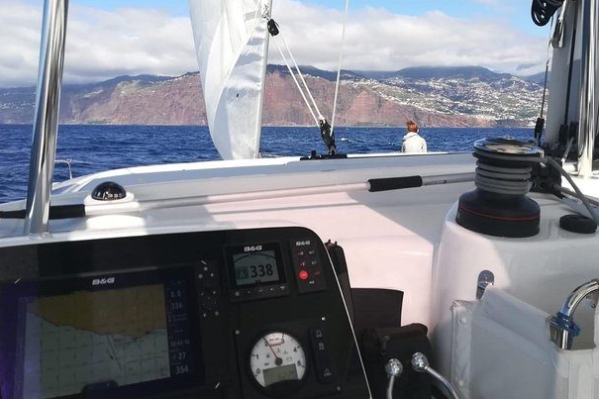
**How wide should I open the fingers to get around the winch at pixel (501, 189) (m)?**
0.21 metres

